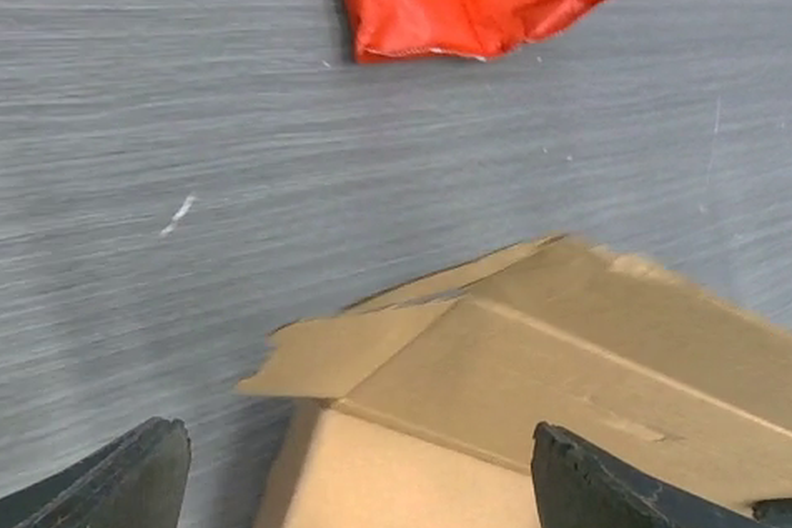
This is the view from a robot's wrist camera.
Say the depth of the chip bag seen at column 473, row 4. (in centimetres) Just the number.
36.7
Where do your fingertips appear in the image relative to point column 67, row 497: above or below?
above
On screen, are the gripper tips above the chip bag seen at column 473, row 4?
no
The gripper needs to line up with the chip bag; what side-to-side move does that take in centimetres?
6.3 right
